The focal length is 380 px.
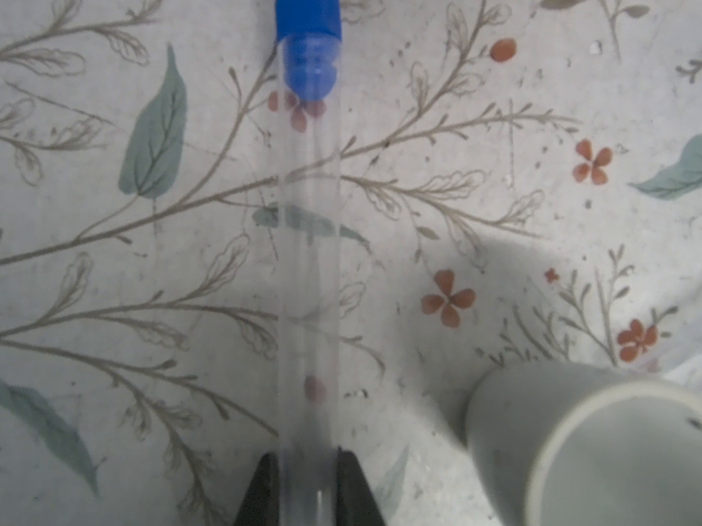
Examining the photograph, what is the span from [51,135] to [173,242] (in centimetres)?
3.8

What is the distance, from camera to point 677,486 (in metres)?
0.09

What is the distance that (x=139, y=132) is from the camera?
8.8 centimetres

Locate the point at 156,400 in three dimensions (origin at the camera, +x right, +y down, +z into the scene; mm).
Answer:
(-49, 32, 90)

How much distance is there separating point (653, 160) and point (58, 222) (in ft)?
0.53

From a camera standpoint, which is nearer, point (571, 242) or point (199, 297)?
point (199, 297)

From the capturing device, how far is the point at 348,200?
100 millimetres

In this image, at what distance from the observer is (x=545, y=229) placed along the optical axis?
112 mm

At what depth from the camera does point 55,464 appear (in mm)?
85

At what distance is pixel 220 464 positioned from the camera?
9.4cm

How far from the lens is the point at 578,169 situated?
4.49 inches

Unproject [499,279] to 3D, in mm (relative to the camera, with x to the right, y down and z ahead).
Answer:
(40, 4, 110)

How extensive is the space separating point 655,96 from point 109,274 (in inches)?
6.13

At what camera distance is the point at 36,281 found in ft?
0.27

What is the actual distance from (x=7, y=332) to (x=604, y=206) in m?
0.16

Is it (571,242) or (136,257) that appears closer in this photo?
(136,257)

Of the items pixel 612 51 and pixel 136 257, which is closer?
pixel 136 257
